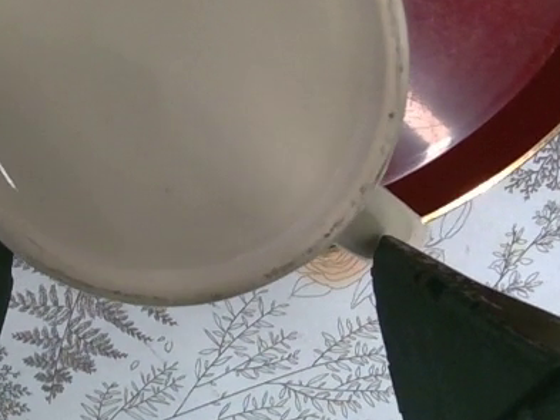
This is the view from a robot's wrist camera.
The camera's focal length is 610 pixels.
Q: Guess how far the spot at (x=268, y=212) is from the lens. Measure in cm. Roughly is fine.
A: 10
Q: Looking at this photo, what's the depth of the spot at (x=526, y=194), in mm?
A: 251
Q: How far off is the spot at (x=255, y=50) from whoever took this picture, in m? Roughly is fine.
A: 0.09
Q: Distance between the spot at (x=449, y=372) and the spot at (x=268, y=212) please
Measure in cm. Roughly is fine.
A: 4
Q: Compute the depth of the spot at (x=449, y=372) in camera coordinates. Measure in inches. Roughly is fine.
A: 4
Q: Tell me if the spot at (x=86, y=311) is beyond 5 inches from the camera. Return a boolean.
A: True
